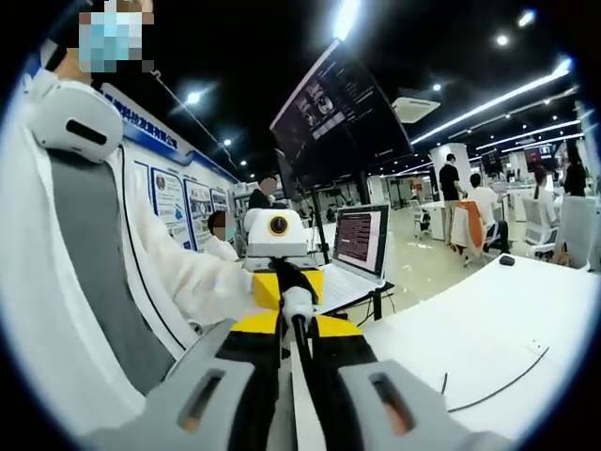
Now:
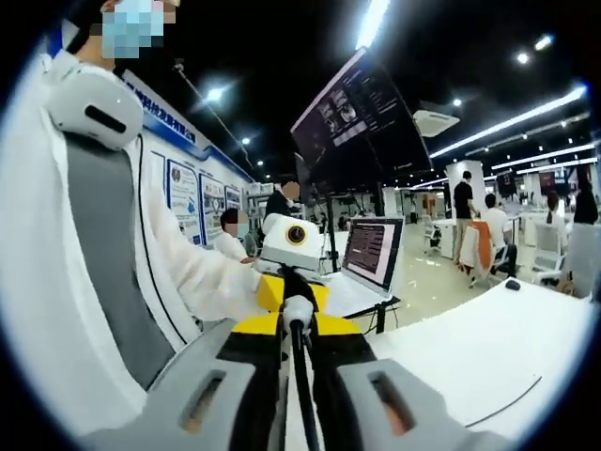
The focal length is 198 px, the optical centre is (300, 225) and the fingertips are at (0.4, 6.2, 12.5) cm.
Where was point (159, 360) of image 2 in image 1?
[159, 369]
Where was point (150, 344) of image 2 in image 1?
[149, 353]
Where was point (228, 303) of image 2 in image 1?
[226, 304]
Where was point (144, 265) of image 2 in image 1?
[135, 275]
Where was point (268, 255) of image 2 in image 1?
[255, 251]
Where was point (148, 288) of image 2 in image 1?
[142, 299]
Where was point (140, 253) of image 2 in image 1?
[130, 263]
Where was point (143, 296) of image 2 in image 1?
[137, 307]
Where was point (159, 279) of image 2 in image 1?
[152, 288]
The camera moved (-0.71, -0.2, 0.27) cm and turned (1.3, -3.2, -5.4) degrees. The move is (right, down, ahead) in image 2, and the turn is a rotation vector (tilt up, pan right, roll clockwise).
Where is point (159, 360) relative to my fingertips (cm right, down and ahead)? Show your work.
In image 1: (159, 369)
Lens distortion: too large to triangulate
Estimated depth ≈ 17.2 cm
Right of the camera ≈ -19.7 cm
Down from the camera ≈ 18.7 cm
Offset = (right, down, depth) - fingertips = (-19.7, 18.7, 17.2) - (0.4, 6.2, 12.5) = (-20.1, 12.5, 4.7) cm
Between the fingers? no
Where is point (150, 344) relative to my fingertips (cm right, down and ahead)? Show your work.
In image 1: (149, 353)
Lens distortion: too large to triangulate
Estimated depth ≈ 17.4 cm
Right of the camera ≈ -20.6 cm
Down from the camera ≈ 16.3 cm
Offset = (right, down, depth) - fingertips = (-20.6, 16.3, 17.4) - (0.4, 6.2, 12.5) = (-21.0, 10.1, 4.9) cm
Between the fingers? no
